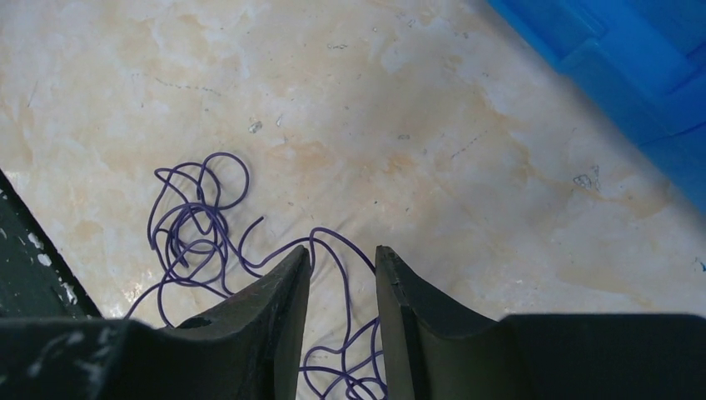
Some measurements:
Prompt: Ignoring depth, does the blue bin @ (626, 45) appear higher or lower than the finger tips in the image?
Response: higher

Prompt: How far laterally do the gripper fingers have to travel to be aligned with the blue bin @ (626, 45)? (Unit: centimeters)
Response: right by 9 centimeters

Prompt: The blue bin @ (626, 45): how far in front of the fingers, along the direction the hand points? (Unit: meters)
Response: 0.03 meters

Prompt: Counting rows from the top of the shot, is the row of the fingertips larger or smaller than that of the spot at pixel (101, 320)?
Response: smaller

